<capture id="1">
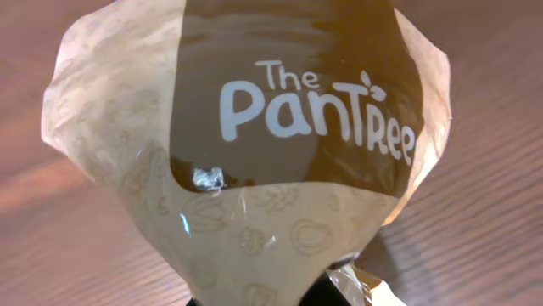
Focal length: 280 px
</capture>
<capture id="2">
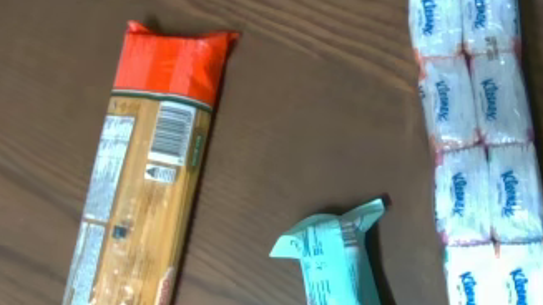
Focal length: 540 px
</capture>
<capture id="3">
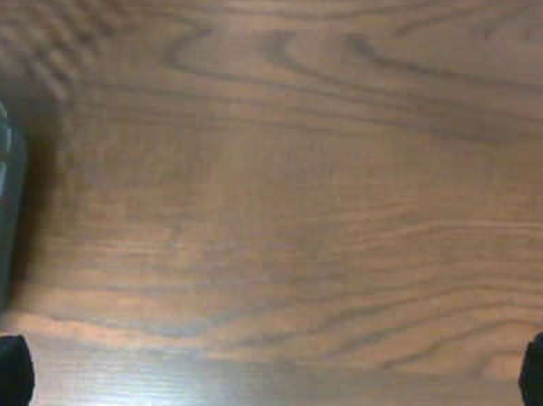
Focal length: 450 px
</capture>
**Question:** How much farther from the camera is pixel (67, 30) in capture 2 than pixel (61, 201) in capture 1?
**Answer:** 34.4 centimetres.

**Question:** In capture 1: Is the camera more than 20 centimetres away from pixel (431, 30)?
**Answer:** No.

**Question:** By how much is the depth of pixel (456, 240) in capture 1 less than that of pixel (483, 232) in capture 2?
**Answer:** 13.7 centimetres.

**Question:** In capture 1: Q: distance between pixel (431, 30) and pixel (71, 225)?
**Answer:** 20.8 centimetres.

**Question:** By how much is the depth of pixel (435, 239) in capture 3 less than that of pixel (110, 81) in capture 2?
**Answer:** 9.6 centimetres.

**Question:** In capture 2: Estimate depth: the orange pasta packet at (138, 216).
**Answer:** 39.2 centimetres.

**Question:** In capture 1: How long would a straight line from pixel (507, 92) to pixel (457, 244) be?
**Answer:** 7.8 centimetres.

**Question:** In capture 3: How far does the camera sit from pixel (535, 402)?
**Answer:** 8.9 centimetres.

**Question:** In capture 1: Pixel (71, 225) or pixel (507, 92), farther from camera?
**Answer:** Pixel (71, 225).

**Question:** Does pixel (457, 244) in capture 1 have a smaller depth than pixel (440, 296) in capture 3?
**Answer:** Yes.

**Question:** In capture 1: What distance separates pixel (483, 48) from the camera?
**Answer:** 12.5 centimetres.

